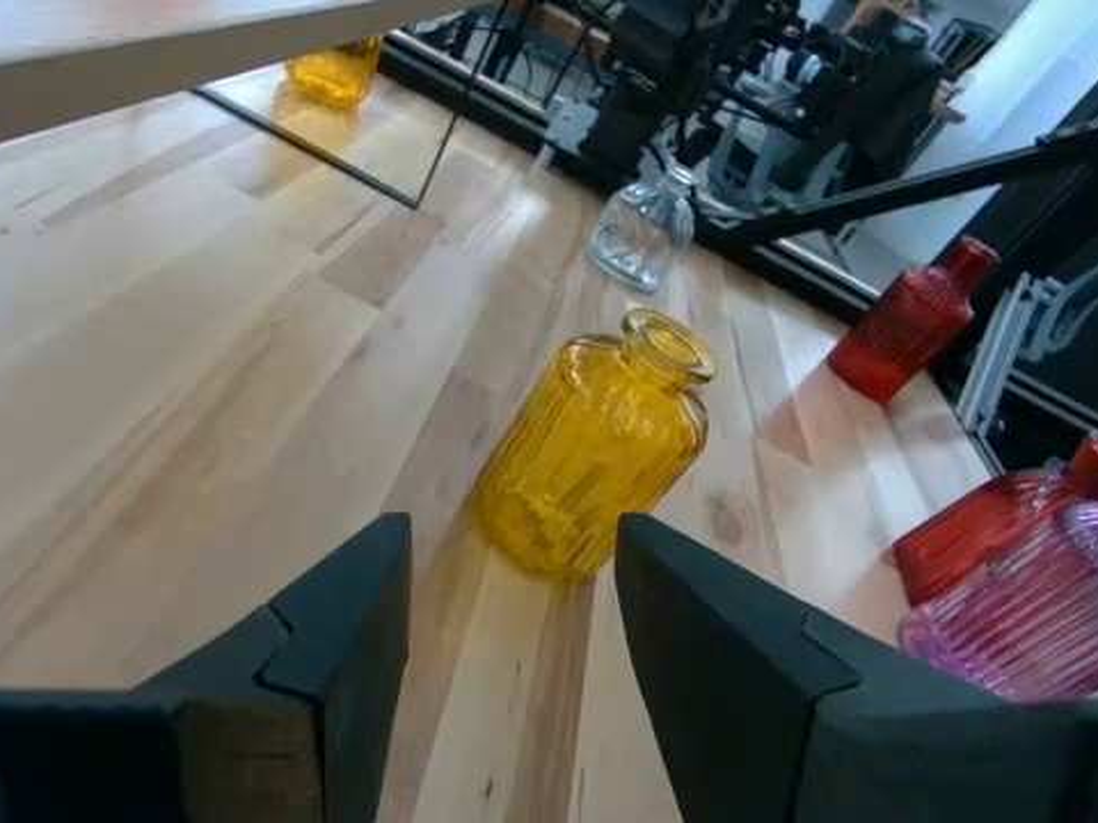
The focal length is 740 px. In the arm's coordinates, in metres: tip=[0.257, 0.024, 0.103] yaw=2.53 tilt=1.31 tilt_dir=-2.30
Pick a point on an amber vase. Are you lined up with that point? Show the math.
Amber vase: pixel (602, 442)
Going straight down, the gripper lands: below the picture
Offset right in the picture ≈ 0.063 m
Offset up in the picture ≈ 0.119 m
Picture right, in the arm's axes = (cos(yaw), sin(yaw)) = (cos(2.53), sin(2.53)) = (-0.819, 0.574)
Picture up, in the arm's axes = (-sin(yaw), cos(yaw)) = (-0.574, -0.819)
Move = offset right · picture right + offset up · picture up = 0.063 · (-0.819, 0.574) + 0.119 · (-0.574, -0.819) = (-0.120, -0.061) m
New position = tip + move = (0.257, 0.024) + (-0.120, -0.061) = (0.137, -0.037) m
Length of the move = √((-0.120)² + (-0.061)²) = 0.135 m
Lined up (within 0.02 m)? 0.135 ≥ 0.02, so no
